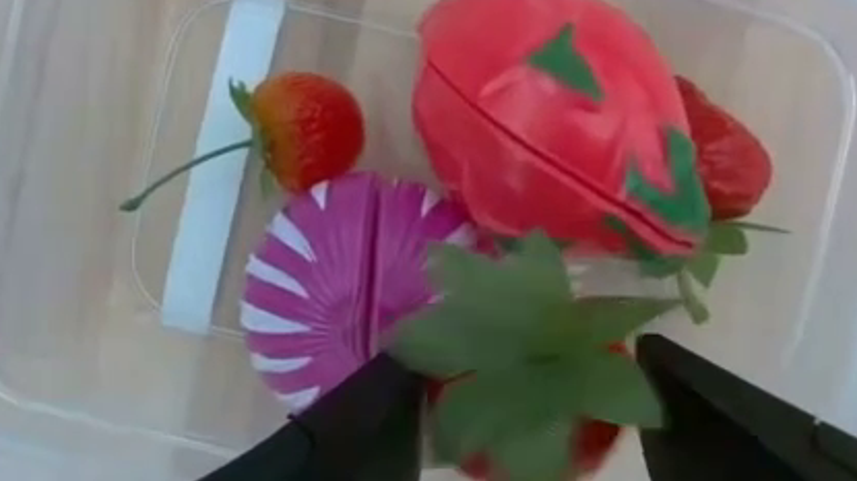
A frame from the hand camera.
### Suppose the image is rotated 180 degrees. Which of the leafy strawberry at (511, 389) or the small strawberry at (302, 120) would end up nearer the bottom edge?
The small strawberry

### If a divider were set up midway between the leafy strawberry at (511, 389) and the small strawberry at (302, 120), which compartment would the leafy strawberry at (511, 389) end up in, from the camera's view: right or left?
Right

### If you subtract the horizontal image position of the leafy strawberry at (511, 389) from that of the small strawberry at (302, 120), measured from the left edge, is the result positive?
No

